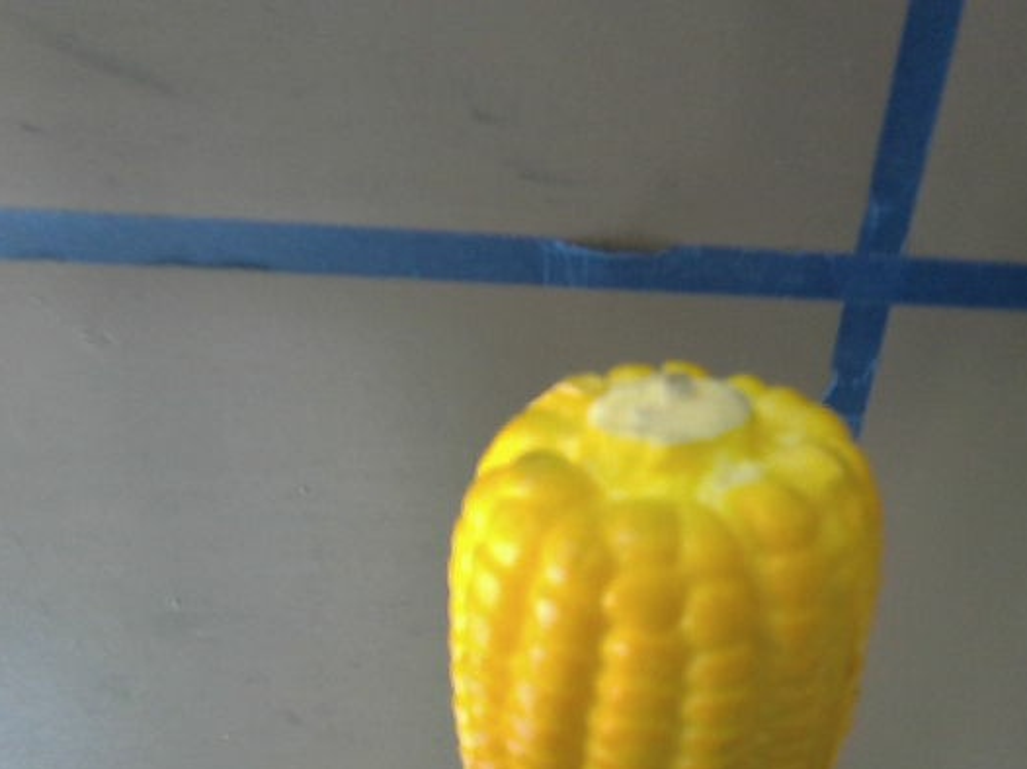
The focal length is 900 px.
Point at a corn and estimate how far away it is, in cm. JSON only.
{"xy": [666, 541], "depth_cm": 9.4}
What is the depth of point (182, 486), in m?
0.202
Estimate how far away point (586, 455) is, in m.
0.100
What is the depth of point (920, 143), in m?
0.170
